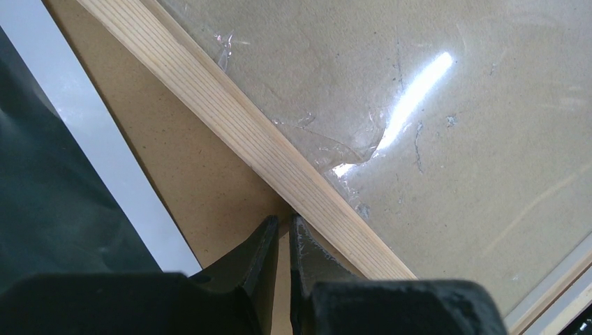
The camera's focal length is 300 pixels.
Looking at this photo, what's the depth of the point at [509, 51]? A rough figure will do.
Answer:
Its depth is about 7 in.
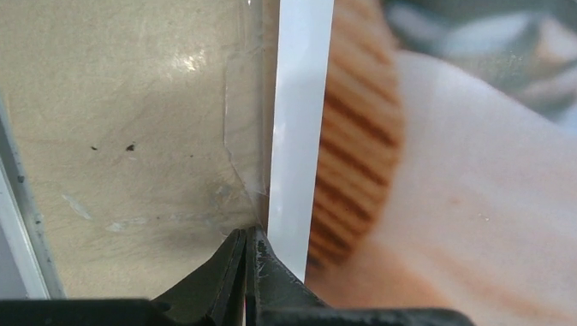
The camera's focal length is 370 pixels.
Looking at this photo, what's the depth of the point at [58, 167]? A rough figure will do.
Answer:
Its depth is about 5 in.
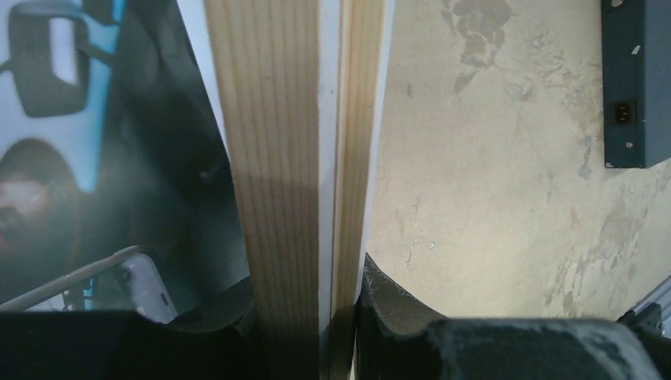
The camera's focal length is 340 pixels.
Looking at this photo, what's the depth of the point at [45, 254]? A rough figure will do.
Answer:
Its depth is about 7 in.
